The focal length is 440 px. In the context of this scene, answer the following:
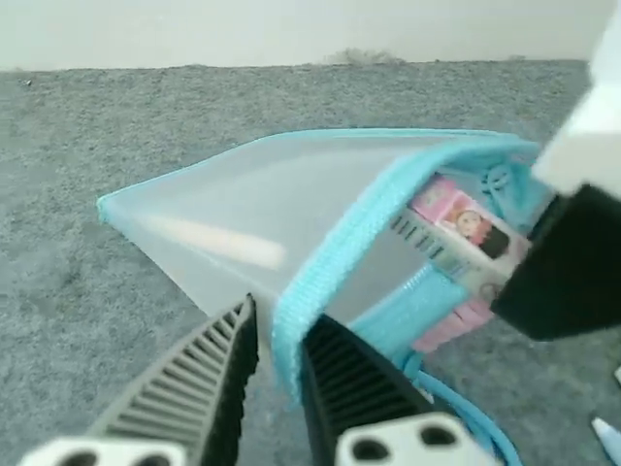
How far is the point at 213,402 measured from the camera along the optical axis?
0.083 meters

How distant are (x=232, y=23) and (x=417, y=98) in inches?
6.33

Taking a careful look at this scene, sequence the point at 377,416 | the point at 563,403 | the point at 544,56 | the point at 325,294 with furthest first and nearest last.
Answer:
the point at 544,56
the point at 563,403
the point at 325,294
the point at 377,416

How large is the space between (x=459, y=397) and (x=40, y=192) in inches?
9.92

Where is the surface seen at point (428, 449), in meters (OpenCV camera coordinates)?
(0.019, 0.034, 0.069)

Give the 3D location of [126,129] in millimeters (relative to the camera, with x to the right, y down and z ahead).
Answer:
(-122, -71, 295)

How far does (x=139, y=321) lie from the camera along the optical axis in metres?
0.206

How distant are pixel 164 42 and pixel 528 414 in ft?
1.157

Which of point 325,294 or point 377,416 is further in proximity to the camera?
point 325,294

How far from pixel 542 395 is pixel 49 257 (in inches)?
9.67

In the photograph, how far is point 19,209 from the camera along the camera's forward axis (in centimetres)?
25.1

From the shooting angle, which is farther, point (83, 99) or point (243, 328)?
point (83, 99)

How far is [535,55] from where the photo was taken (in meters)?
0.383

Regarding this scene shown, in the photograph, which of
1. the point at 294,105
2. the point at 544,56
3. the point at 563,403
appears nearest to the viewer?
the point at 563,403

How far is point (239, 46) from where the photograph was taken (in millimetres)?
359

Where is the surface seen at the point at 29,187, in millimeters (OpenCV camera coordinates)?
(-166, -28, 262)

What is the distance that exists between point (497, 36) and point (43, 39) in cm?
36.9

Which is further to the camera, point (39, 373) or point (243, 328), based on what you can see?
point (39, 373)

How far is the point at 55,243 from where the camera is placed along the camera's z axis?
236 millimetres

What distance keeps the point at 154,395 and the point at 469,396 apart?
0.481 ft

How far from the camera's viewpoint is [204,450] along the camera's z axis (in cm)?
7.3

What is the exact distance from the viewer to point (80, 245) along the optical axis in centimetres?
23.5

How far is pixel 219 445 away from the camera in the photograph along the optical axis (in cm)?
8.1
